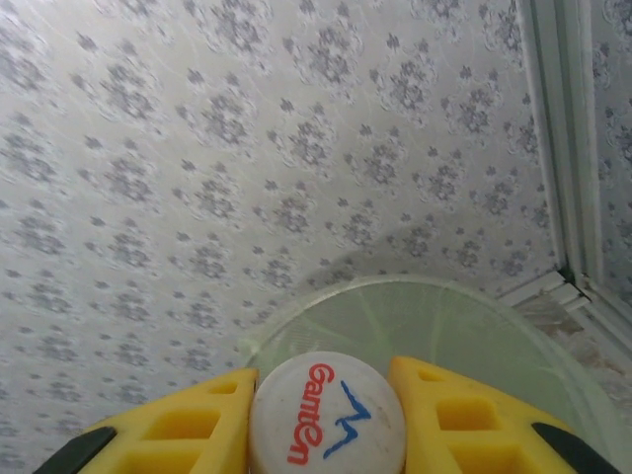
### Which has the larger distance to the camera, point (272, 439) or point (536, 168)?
point (536, 168)

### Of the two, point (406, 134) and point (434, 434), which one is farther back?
point (406, 134)

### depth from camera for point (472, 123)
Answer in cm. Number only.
42.6

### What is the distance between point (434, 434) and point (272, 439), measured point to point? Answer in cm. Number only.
2.7

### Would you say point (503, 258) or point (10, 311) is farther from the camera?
point (503, 258)

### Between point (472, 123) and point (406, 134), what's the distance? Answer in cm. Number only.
7.7

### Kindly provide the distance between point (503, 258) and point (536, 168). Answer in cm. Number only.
14.0

